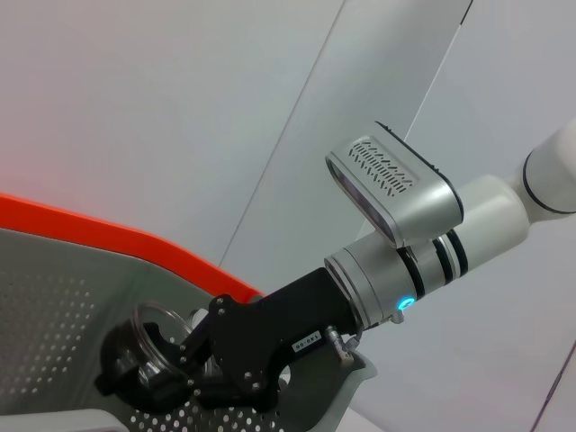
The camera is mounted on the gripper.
[INFO] camera-to-spot at pixel <432, 122> distance: 95.9 centimetres.
[INFO] the spot at pixel <219, 145> observed depth: 60.5 centimetres.
[INFO] farthest of the spot at pixel <95, 373> and the spot at pixel <324, 220>: The spot at pixel <324, 220>.
[INFO] the spot at pixel <38, 192> distance to camera: 44.8 centimetres.
[INFO] closer: the spot at pixel <360, 231> or the spot at pixel <297, 244>: The spot at pixel <297, 244>.
[INFO] distance between the spot at pixel <297, 244> and the spot at pixel <432, 122>: 33.7 centimetres.
